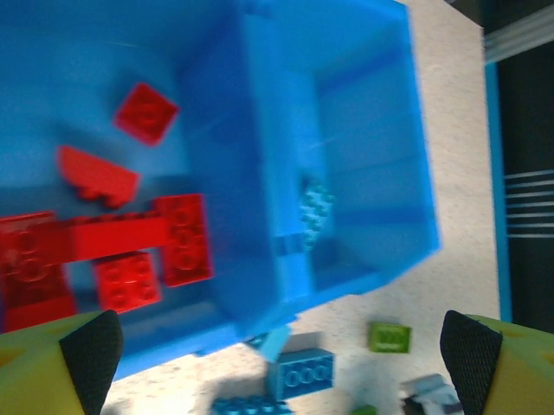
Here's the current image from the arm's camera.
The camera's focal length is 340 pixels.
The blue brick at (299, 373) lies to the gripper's right.
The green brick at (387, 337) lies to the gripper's right.
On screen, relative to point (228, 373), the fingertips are higher.
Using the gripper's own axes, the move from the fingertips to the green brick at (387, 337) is 12.2 centimetres to the right, 23.7 centimetres down and 21.1 centimetres forward.
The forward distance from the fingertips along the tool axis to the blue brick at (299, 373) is 13.1 centimetres.
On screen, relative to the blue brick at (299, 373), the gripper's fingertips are higher.
